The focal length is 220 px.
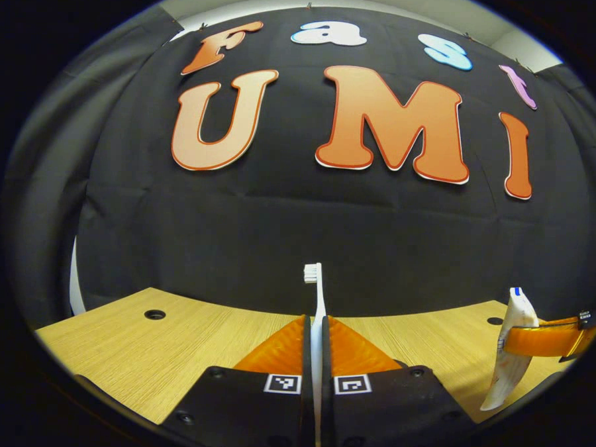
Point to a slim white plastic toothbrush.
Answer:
[321, 306]

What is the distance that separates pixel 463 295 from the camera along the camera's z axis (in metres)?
0.440

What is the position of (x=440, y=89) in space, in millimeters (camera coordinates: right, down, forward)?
(368, -408, 355)

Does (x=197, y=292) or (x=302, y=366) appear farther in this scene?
(x=197, y=292)

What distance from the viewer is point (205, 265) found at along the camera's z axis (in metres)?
0.504

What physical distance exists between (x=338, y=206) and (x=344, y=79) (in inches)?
13.96

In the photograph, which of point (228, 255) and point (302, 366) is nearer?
point (302, 366)

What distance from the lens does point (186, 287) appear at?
523 millimetres

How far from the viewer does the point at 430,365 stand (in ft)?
0.801

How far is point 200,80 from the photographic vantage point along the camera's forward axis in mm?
435

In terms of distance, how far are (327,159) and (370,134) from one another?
0.117m

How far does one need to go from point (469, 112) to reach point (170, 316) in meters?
0.980

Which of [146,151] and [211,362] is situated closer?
[211,362]

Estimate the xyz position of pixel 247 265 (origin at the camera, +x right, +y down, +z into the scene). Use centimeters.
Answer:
(-12.2, 11.3, 49.0)

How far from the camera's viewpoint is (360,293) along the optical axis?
473mm

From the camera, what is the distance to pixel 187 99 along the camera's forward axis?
445 mm

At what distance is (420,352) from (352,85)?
0.680 metres

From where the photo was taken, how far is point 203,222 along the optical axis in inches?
19.11
